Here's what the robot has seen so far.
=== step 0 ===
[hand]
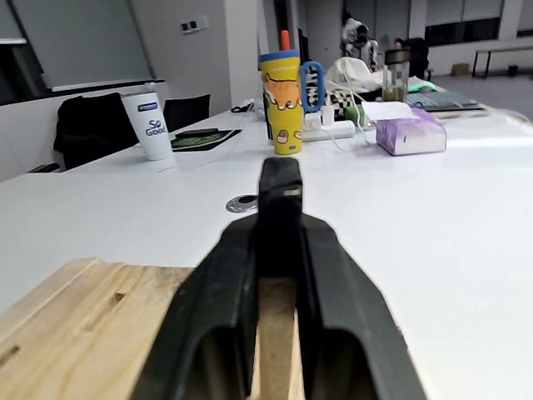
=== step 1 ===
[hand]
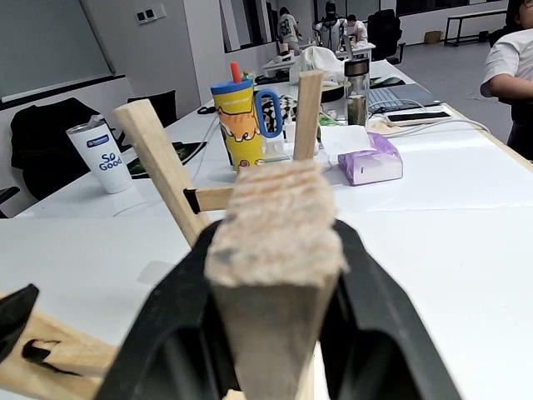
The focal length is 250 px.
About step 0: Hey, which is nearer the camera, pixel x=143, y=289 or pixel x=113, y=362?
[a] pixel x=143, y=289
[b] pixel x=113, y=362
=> b
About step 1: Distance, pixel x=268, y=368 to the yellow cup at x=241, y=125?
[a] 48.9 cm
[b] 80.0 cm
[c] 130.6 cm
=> a
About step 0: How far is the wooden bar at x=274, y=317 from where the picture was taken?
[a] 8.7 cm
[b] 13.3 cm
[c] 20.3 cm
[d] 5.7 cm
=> a
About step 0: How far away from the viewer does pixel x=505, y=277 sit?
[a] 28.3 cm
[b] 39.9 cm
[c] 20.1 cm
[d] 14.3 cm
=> c
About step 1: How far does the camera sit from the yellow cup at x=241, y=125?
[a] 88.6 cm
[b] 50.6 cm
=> b
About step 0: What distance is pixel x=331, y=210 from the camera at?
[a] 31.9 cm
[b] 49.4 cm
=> a
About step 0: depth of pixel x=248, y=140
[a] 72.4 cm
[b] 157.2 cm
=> a
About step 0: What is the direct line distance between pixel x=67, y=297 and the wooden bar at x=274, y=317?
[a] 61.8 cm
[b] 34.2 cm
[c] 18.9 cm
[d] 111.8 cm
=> c
